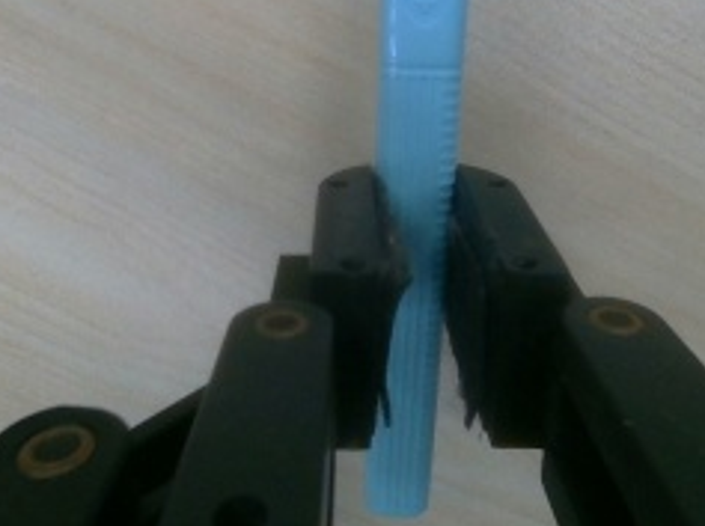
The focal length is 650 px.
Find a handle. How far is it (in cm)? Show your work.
Location: (414, 221)
Edge pixels: (379, 166), (453, 168)
Size in pixels = √((453 − 379)² + (168 − 166)²) = 74 px
True size ≈ 1.1 cm
Distance = focal length × true size ÷ size in pixels = 650 × 1.1 ÷ 74 = 9.7 cm
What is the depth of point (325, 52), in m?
0.133
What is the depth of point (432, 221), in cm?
9.5
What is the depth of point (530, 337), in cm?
7.5
